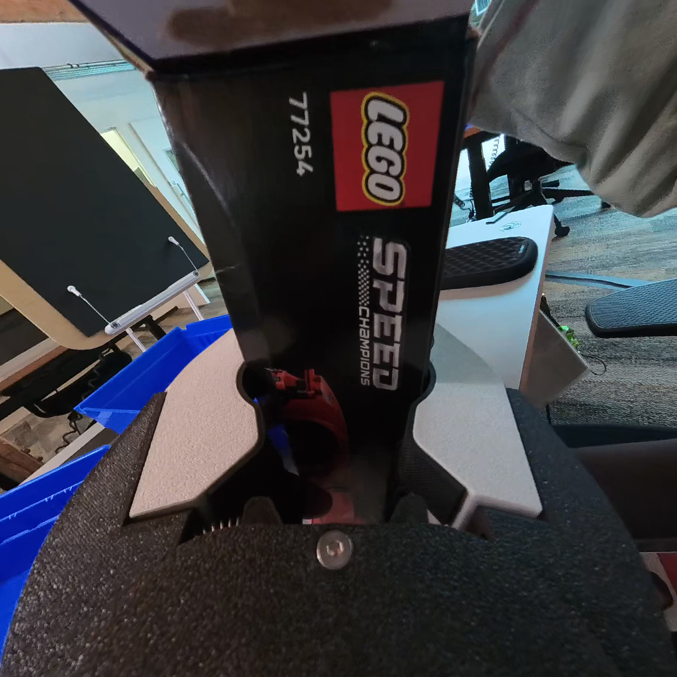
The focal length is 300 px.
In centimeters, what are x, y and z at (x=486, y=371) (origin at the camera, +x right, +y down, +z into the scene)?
(4.8, 1.1, 9.6)

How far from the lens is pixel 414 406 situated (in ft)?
0.270

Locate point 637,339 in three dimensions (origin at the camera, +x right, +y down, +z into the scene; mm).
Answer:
(1064, 5, 1067)

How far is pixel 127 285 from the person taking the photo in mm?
569

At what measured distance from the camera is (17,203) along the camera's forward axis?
49.1 centimetres

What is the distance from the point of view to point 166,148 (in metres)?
4.531

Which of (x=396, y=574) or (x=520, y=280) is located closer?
(x=396, y=574)

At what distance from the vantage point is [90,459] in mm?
302

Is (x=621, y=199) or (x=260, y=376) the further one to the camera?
(x=621, y=199)

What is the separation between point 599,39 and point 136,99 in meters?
5.969

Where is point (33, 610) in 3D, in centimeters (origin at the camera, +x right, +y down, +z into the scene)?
(-4.8, 4.3, 4.5)

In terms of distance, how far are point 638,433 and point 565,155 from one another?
1.281 feet

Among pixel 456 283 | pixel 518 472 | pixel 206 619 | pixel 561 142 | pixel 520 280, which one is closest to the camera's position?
pixel 206 619

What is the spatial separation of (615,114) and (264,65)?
0.271 meters

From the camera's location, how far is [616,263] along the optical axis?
1.428m

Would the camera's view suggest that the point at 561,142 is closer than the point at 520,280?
Yes

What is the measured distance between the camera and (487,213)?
1734 millimetres

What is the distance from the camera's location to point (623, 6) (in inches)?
6.88

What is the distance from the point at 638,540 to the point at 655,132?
317 millimetres

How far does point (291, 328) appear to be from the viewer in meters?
0.076

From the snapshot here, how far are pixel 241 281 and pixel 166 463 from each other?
4.6 centimetres

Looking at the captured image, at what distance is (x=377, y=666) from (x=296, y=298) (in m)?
0.064

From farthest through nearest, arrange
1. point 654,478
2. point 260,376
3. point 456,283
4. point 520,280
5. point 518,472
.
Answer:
point 456,283, point 520,280, point 654,478, point 260,376, point 518,472
